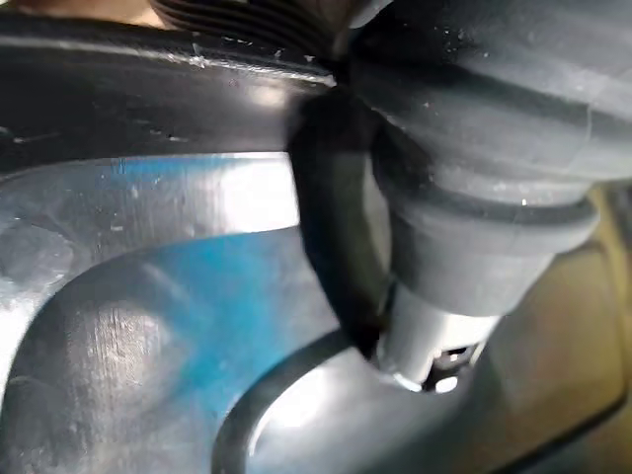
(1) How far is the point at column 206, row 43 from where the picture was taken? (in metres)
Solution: It's about 0.066 metres away.
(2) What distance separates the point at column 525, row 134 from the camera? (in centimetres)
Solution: It's 7.1 centimetres away.
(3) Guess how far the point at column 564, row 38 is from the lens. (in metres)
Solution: The camera is 0.065 metres from the point at column 564, row 38.
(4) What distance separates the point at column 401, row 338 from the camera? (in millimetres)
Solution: Looks like 105 millimetres.
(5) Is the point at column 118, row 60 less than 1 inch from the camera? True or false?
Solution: false
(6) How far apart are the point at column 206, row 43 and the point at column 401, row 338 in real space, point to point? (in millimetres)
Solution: About 101 millimetres apart.
